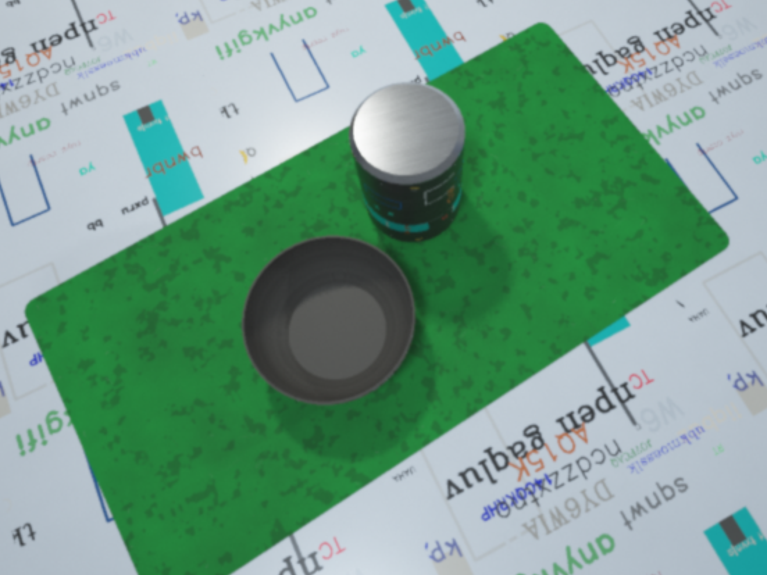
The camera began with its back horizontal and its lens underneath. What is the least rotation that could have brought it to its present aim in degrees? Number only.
18
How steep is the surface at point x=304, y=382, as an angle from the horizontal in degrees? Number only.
49
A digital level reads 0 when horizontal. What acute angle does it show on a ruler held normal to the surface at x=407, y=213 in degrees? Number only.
0
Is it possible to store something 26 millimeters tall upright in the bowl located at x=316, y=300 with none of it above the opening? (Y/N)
Y
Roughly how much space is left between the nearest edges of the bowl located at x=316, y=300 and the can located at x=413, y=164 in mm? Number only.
23
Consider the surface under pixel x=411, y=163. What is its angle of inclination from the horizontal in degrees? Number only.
0
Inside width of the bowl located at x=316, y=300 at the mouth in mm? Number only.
113
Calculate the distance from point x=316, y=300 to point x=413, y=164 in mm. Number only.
141
